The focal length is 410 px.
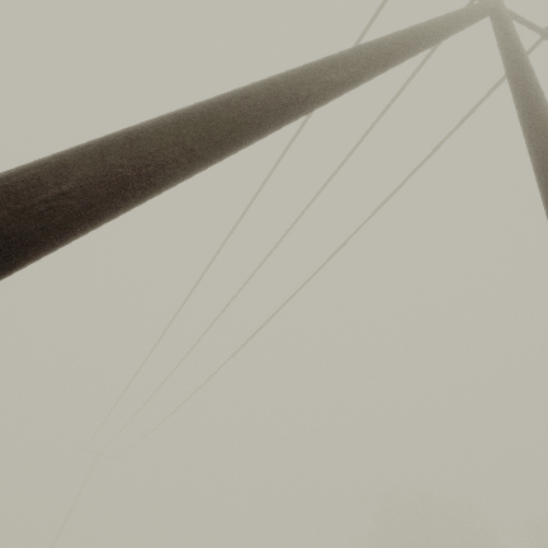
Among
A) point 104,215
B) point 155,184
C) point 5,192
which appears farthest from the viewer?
point 155,184

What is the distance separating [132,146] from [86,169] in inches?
7.1

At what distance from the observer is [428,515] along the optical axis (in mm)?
34678

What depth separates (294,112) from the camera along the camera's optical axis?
198cm

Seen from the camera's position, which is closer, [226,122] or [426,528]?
[226,122]

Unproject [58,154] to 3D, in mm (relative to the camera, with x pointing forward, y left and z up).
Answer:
(1242, 637, 363)

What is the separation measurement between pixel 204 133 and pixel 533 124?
9.16 feet

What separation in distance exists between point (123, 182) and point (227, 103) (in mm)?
616

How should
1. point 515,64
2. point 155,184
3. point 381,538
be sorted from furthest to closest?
point 381,538 > point 515,64 > point 155,184

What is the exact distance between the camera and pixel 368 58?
2.52m

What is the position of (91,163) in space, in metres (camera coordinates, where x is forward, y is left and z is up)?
(1.24, 0.54, 0.34)

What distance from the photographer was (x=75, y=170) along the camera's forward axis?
1.20 m

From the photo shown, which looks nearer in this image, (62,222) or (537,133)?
(62,222)

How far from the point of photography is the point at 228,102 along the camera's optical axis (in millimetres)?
1667

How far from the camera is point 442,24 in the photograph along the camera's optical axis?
3597mm

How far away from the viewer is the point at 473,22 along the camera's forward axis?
4515 millimetres

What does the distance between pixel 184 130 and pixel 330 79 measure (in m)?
1.09

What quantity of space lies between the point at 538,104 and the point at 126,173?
340 centimetres

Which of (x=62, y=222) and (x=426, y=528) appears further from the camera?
(x=426, y=528)

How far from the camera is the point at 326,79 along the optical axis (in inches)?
84.8
